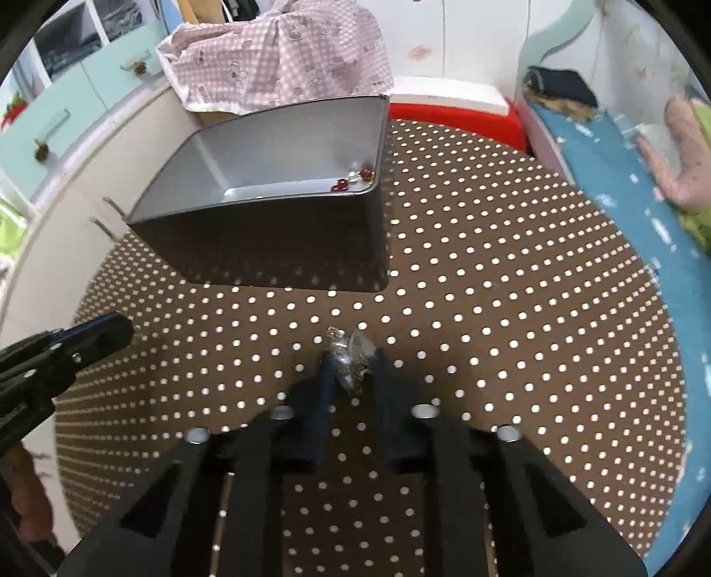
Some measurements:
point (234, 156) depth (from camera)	7 inches
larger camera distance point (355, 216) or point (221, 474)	Point (355, 216)
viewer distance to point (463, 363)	5 inches
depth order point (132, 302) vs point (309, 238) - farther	Point (132, 302)
